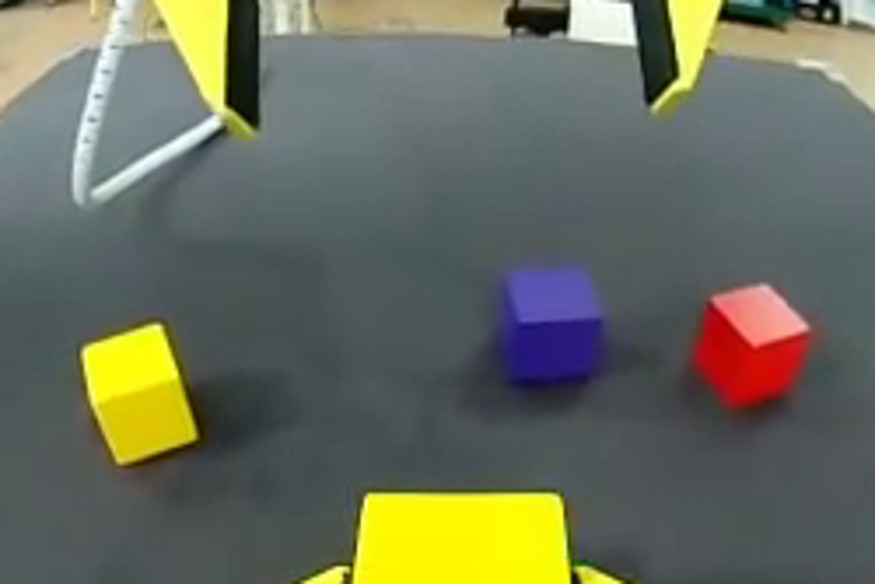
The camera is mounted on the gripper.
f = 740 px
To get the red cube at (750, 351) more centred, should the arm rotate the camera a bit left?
No
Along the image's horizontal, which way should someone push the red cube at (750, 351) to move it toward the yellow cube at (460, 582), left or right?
Left
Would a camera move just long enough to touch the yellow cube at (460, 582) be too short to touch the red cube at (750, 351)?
Yes
